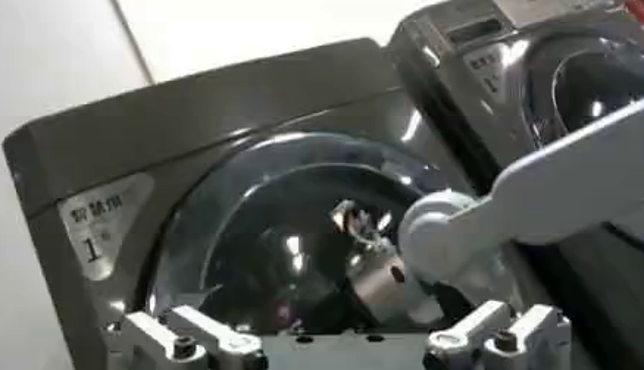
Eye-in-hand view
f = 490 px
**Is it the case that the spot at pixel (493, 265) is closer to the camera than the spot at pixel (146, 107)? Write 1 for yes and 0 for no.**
1

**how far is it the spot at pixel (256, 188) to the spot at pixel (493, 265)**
approximately 13.1 inches

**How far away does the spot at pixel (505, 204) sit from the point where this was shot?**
approximately 16.7 inches

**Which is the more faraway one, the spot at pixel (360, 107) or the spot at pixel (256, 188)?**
the spot at pixel (360, 107)

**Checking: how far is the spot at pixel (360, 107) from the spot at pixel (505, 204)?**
approximately 19.0 inches

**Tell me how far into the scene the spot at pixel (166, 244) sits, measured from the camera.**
approximately 24.0 inches

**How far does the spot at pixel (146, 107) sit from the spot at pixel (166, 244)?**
approximately 9.4 inches

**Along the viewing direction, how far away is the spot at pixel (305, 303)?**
approximately 26.2 inches

